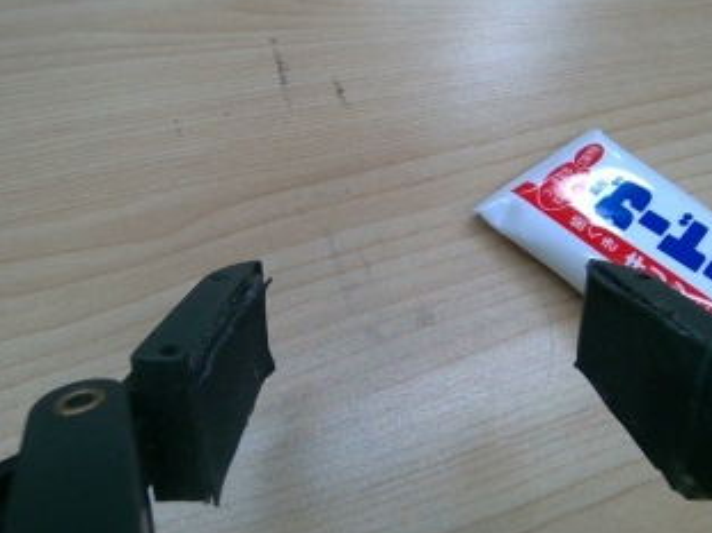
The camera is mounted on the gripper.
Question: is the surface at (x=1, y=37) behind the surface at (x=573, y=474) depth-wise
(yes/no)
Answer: yes

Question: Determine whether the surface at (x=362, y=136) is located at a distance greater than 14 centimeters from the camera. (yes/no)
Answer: yes

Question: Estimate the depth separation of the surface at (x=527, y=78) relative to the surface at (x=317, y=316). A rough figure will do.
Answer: Just about 5 centimeters.

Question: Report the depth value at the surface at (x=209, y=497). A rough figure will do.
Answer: The surface at (x=209, y=497) sits about 7 centimeters away.

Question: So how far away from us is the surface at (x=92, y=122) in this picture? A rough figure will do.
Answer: The surface at (x=92, y=122) sits about 19 centimeters away.

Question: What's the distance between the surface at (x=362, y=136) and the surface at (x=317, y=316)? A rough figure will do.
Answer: The distance is about 8 centimeters.

